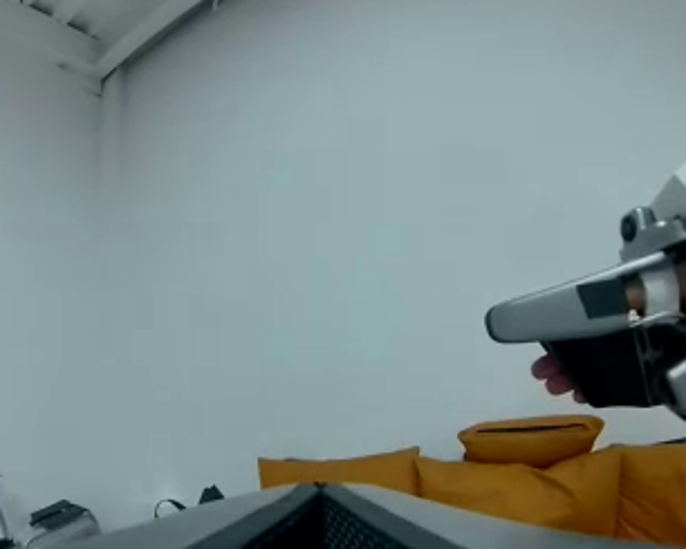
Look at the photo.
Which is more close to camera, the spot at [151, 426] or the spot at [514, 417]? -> The spot at [514, 417].
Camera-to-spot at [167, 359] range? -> 4.7 feet.
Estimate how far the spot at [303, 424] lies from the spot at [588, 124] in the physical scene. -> 4.6 feet.
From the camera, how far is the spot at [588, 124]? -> 3.0 feet.
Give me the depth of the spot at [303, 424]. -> 3.8 feet.
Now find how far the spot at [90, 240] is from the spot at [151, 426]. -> 3.4 feet.
